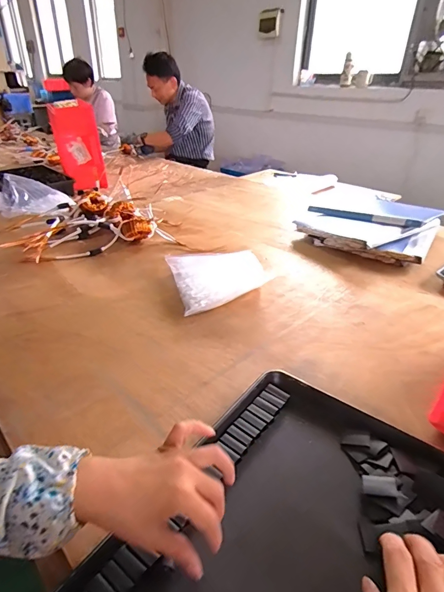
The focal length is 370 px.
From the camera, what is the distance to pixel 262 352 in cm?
62.1

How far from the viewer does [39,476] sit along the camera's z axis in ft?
0.955

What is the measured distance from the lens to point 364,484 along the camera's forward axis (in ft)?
1.362

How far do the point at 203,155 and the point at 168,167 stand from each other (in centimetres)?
61.5

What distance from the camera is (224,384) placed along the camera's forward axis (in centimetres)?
55.8

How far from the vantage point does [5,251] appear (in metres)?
0.925

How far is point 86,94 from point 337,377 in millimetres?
2560

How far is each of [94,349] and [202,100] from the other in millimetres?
1814

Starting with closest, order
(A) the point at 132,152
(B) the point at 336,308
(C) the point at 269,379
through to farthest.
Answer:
(C) the point at 269,379, (B) the point at 336,308, (A) the point at 132,152

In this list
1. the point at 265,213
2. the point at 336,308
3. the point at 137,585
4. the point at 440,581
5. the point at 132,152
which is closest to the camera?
the point at 440,581

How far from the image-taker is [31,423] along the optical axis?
1.590ft

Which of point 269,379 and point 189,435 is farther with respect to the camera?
point 269,379

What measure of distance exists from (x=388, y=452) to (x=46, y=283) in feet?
2.345

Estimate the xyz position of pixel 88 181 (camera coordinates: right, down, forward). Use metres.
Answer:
(-0.533, -0.457, 1.440)

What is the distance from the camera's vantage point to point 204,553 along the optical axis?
359 mm

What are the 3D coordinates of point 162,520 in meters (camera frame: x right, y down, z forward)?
(-0.050, 0.188, 0.305)

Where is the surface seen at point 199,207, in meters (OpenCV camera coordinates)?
(-0.079, -0.305, 1.266)

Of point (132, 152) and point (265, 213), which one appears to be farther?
point (132, 152)

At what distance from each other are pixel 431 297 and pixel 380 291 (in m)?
0.097

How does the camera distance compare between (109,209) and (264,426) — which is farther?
(109,209)

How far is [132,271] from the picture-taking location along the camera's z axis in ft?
2.802

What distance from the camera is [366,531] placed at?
37.8 cm

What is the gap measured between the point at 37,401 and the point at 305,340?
0.444m
